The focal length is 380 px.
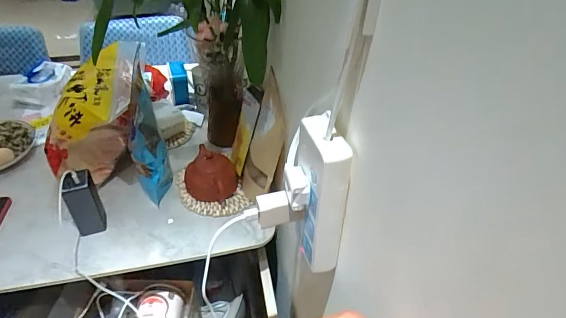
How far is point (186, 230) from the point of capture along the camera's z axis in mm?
769

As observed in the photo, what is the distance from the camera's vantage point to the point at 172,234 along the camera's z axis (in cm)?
76.1

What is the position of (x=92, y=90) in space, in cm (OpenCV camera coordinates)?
(-37.4, -13.4, 72.8)

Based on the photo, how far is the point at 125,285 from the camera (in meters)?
0.824

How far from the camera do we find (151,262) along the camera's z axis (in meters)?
0.711

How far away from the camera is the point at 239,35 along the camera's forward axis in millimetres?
763

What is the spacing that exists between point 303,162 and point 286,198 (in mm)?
49

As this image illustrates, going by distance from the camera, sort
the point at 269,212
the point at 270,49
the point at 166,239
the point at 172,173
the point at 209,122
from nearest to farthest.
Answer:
the point at 269,212
the point at 270,49
the point at 166,239
the point at 172,173
the point at 209,122

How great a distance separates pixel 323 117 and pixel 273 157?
31.8cm

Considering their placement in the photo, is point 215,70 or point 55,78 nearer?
point 215,70

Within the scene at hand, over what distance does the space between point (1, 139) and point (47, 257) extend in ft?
1.116

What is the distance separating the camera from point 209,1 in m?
0.799

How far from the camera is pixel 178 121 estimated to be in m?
0.958

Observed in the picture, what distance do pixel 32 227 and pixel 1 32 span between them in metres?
0.846

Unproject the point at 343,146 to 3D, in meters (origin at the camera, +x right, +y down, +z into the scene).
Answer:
(0.058, -0.013, 0.379)

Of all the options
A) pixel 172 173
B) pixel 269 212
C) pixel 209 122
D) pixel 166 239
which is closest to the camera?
pixel 269 212

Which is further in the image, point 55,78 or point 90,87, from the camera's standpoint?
point 55,78

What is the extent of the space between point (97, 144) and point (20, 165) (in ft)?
0.830

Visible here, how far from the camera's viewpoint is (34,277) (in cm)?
67.4

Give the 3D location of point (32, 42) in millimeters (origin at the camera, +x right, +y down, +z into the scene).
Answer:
(-832, -388, 1217)

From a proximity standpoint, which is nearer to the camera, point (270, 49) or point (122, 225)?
point (270, 49)

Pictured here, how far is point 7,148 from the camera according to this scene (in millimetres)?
858

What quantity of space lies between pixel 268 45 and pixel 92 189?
42.5 cm
